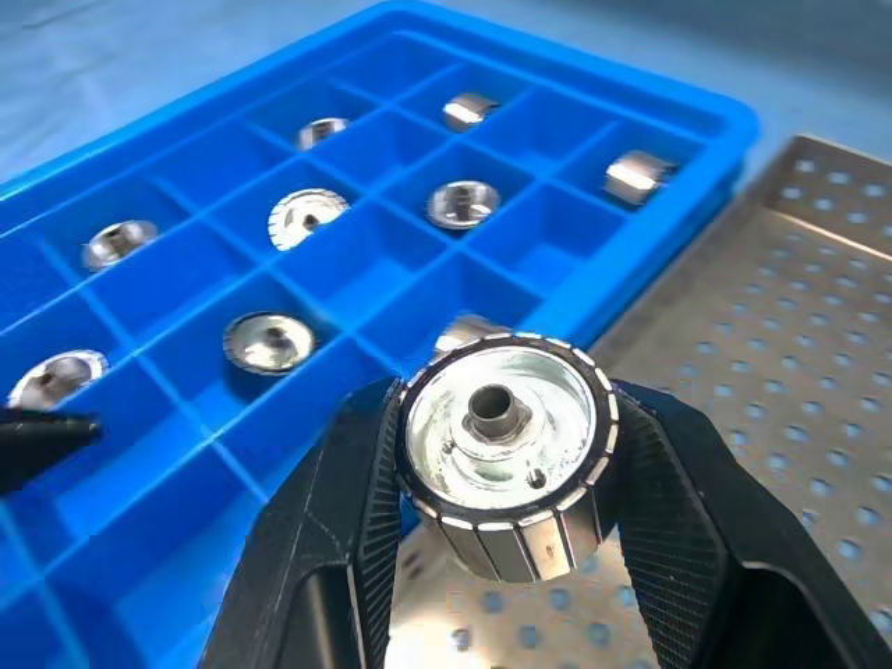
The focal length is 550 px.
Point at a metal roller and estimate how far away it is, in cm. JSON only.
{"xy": [505, 468], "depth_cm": 8.0}
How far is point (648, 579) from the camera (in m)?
0.07
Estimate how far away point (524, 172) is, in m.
0.25
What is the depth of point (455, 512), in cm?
7.7
